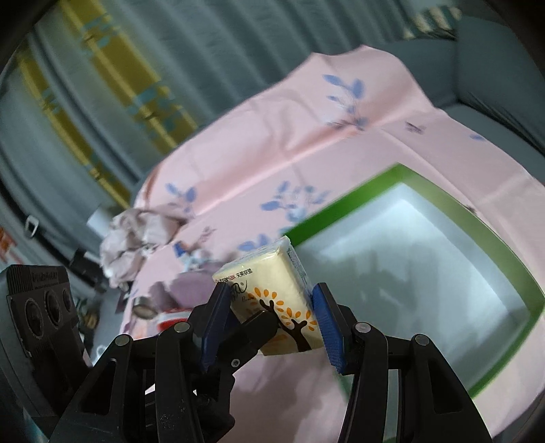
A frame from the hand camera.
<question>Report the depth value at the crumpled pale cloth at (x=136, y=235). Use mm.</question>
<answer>609 mm</answer>
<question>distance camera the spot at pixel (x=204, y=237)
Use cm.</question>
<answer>52.4 cm</answer>
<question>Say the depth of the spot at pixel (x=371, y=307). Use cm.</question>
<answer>21.6 cm</answer>
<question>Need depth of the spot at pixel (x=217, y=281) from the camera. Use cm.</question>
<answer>12.4 cm</answer>
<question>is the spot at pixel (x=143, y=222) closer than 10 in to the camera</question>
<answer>nope</answer>
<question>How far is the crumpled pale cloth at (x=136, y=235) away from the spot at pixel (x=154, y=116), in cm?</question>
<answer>61.1 cm</answer>
